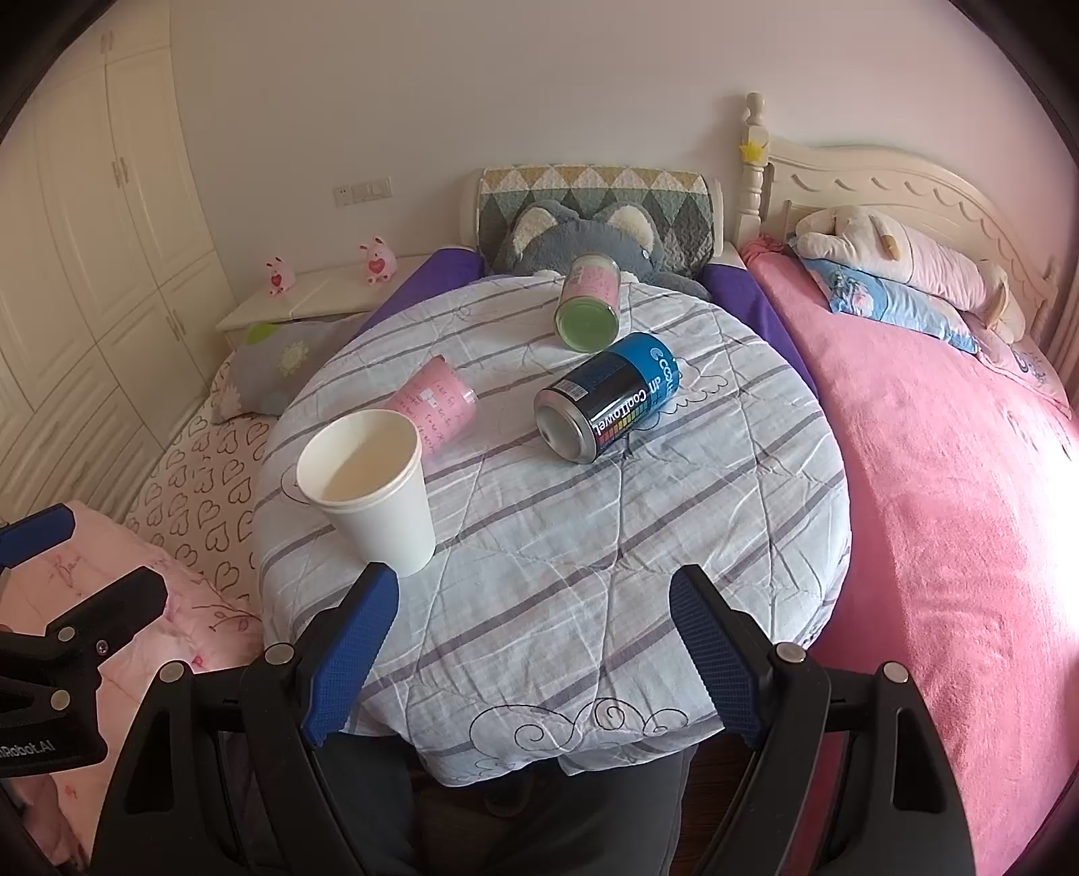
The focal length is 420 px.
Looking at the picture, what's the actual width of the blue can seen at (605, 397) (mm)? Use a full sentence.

Width-wise, the blue can seen at (605, 397) comes in at 58 mm.

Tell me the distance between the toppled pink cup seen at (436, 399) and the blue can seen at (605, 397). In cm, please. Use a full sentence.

The direct distance between the toppled pink cup seen at (436, 399) and the blue can seen at (605, 397) works out to 11.9 cm.

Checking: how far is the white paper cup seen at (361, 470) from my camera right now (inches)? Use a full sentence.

The camera sees the white paper cup seen at (361, 470) at a depth of 9.1 in.

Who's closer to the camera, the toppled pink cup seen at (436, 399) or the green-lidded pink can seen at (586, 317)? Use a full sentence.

When the toppled pink cup seen at (436, 399) and the green-lidded pink can seen at (586, 317) are compared by distance to the camera, the closer is the toppled pink cup.

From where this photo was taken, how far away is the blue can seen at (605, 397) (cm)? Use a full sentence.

Relative to the camera, the blue can seen at (605, 397) sits at a depth of 28.0 cm.

